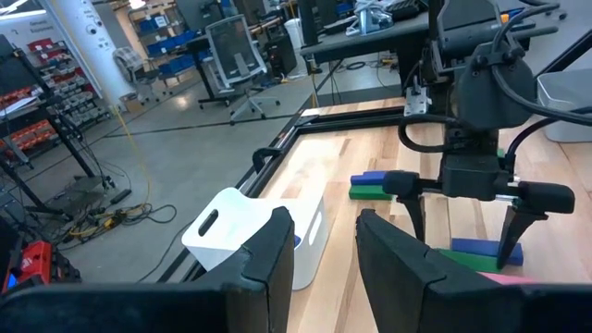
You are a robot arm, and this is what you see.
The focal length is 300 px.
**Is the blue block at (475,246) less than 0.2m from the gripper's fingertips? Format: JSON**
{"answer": false}

